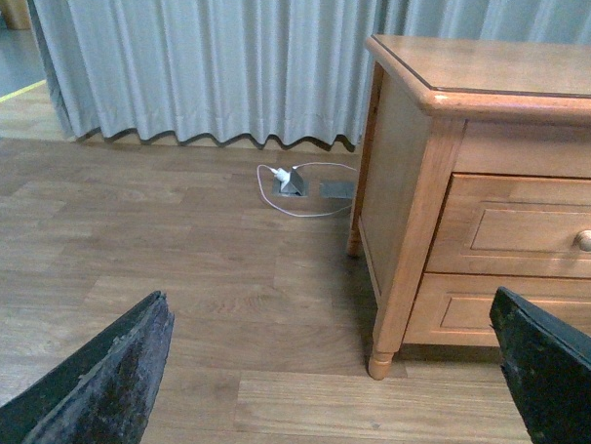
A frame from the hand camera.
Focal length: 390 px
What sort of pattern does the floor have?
The floor has a wood-plank pattern with visible grain and seams between the boards.
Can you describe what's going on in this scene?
A wooden piece of furniture with drawers stands on the right of a mostly empty floor, with a pale curtain hanging across the back. Near the middle of the floor, a thin light-coloured cable lies around a small fitting, and two dark gripper fingers show at the lower corners.
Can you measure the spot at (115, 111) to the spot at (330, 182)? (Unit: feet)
2.9 feet
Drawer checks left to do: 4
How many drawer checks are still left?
There are 4 drawer checks left to do.
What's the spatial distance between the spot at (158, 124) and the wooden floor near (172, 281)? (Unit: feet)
2.8 feet
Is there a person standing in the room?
No, there is nobody in view.
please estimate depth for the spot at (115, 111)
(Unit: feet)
4.9 feet
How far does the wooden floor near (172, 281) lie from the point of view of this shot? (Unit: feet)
2.9 feet
